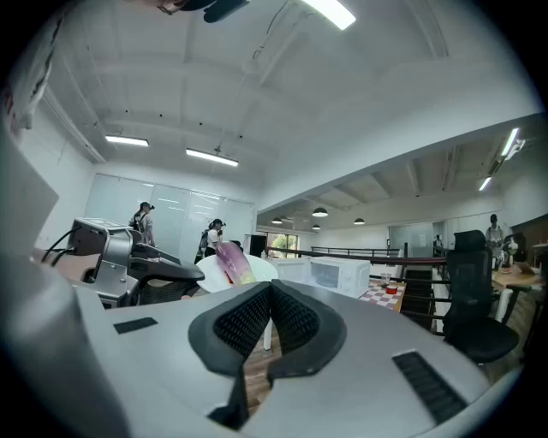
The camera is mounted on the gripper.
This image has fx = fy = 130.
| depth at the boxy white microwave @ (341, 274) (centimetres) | 78 |
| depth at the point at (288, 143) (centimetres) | 321 |
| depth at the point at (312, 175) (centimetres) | 239 |
